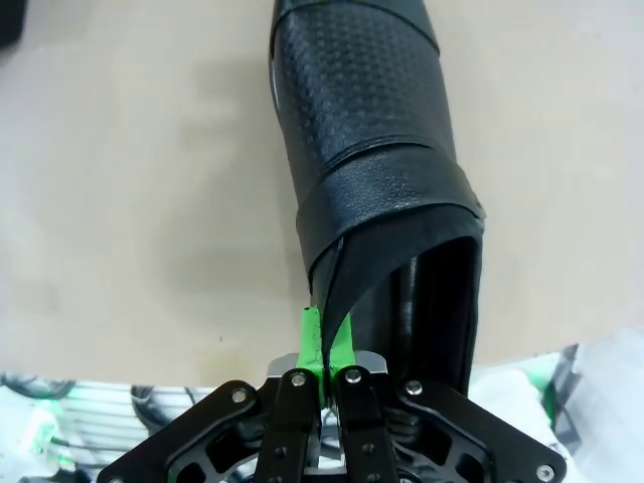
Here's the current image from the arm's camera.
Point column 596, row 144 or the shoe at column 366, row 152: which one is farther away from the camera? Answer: Point column 596, row 144
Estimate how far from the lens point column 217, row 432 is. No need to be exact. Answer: 0.09 m
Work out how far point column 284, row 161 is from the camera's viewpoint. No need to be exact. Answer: 0.21 m
